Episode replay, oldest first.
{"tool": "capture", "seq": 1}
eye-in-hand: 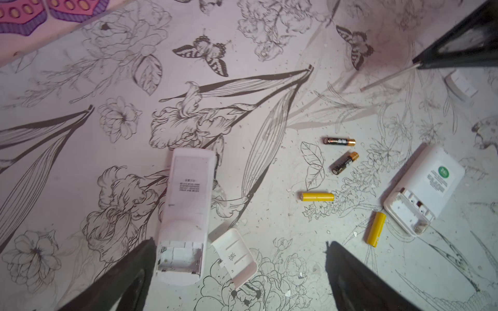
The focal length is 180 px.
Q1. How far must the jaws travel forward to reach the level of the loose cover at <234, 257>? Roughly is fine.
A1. 8 cm

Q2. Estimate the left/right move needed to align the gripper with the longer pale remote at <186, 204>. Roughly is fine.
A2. Left by 6 cm

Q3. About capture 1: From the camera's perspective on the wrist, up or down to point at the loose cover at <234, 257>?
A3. Down

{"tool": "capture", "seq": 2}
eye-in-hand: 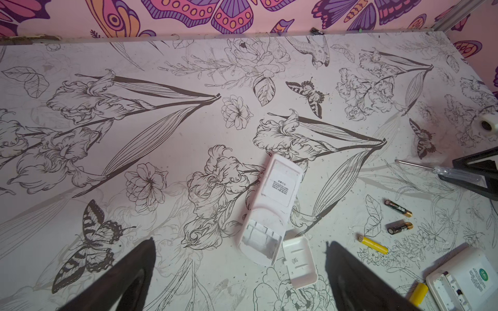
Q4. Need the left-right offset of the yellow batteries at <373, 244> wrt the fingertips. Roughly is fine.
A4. Right by 21 cm

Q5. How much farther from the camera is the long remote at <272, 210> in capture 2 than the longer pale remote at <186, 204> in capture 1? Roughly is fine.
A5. 4 cm

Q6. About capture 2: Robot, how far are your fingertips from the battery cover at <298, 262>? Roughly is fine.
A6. 20 cm

